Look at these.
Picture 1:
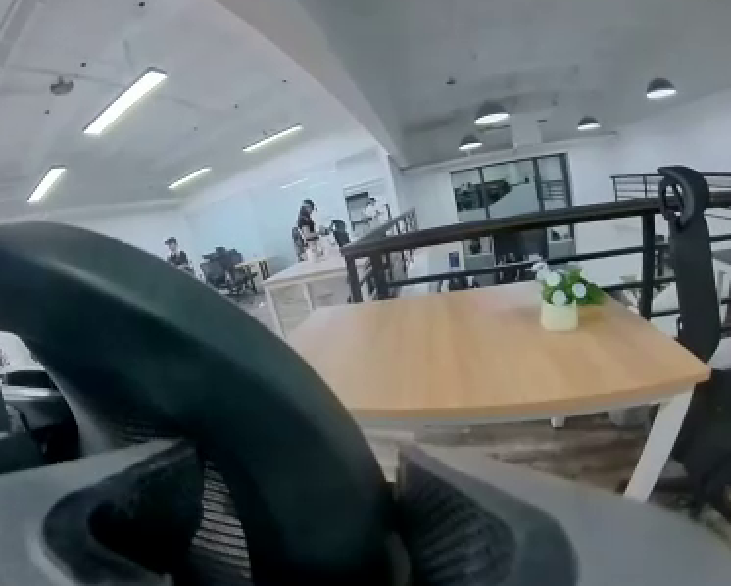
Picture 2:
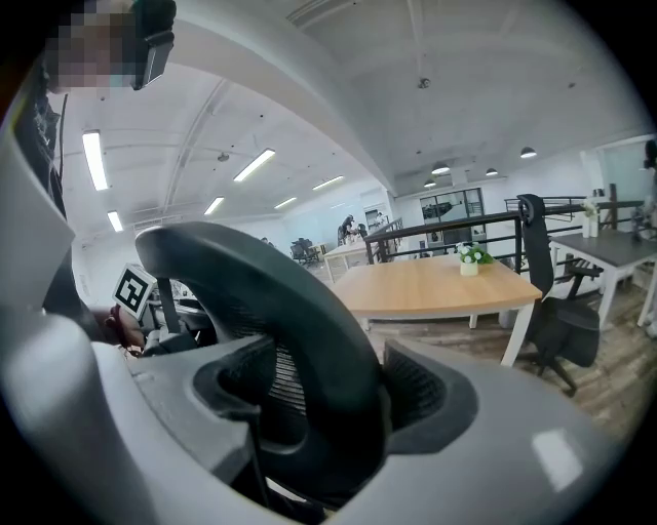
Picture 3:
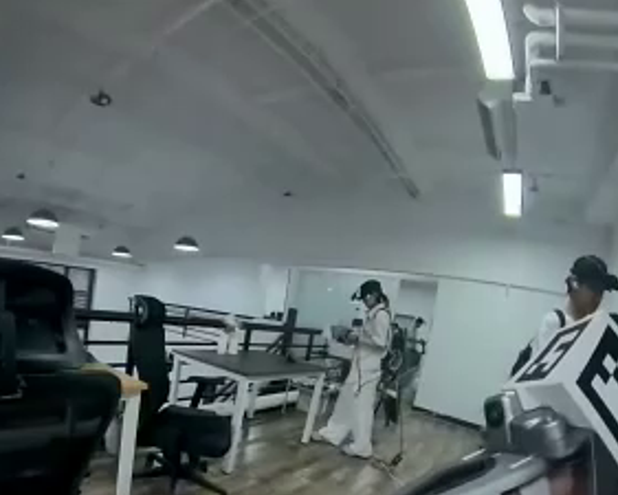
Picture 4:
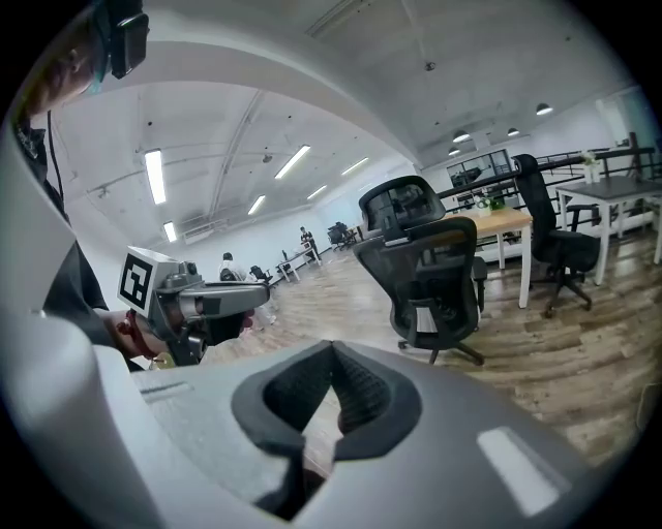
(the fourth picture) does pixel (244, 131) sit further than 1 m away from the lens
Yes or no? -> yes
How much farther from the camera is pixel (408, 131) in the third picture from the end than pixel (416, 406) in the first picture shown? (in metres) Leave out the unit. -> 2.43
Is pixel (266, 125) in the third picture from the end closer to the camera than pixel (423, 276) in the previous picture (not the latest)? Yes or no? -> yes
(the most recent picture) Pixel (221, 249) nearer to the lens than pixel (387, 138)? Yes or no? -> no
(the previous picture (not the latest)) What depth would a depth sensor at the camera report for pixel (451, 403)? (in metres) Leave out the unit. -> 5.05
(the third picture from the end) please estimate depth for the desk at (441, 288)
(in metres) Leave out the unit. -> 0.72
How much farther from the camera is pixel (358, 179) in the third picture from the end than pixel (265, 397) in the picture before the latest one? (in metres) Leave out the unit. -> 2.13
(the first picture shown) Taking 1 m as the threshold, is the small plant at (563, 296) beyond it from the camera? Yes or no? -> no
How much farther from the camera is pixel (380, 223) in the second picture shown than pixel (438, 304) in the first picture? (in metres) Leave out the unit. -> 4.90
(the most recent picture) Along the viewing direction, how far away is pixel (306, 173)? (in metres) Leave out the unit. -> 5.85
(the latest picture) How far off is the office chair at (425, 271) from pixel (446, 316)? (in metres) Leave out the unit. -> 0.31
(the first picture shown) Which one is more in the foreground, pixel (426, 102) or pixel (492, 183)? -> pixel (426, 102)
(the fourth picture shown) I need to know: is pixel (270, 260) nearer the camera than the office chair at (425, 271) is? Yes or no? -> no
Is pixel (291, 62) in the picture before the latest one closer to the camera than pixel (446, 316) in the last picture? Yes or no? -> no
